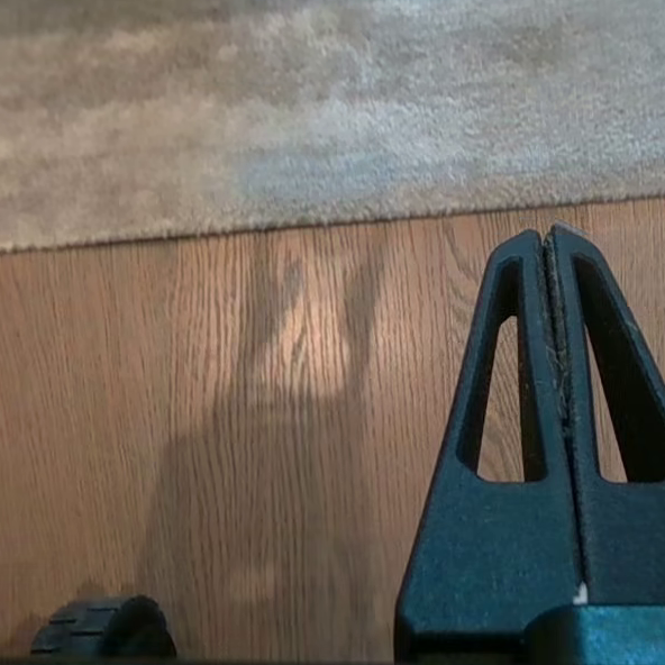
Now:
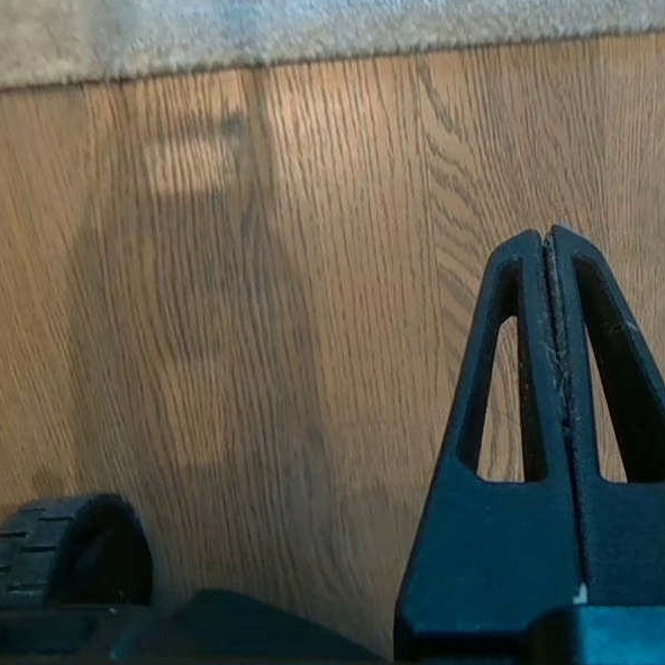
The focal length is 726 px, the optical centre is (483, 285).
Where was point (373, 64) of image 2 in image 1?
[408, 225]
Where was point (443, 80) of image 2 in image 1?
[463, 237]
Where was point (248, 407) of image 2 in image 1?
[282, 519]
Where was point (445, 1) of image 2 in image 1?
[466, 177]
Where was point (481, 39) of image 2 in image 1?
[494, 205]
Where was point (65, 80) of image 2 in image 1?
[166, 234]
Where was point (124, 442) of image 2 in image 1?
[166, 552]
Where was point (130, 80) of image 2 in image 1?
[216, 235]
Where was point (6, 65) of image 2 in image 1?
[122, 223]
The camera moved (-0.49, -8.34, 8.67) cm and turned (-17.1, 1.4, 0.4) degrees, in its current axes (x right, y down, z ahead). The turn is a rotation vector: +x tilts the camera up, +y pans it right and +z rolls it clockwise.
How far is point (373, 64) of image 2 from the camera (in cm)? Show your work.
Same point in image 1: (408, 225)
Lens distortion: small
With the camera's turn undone = (408, 225) rotated by (17.1, -1.4, -0.4) degrees = (382, -6)
Shift in y = -6 - 64 = -70 px
Pixels from centre = -6 - 285 = -291 px
Depth = (focal length × move down - pixels from centre × move ahead) / shift = (726 × (-8.34) - (-291) × 8.67) / (-70) = (-6054.84 - (-2522.97)) / (-70) = -3531.87 / (-70) = 50.5 cm
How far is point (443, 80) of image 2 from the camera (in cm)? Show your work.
Same point in image 1: (463, 237)
Lens distortion: small
With the camera's turn undone = (463, 237) rotated by (17.1, -1.4, -0.4) degrees = (442, 8)
Shift in y = 8 - 80 = -72 px
Pixels from centre = 8 - 285 = -277 px
Depth = (focal length × move down - pixels from centre × move ahead) / shift = (726 × (-8.34) - (-277) × 8.67) / (-72) = (-6054.84 - (-2401.59)) / (-72) = -3653.25 / (-72) = 50.7 cm
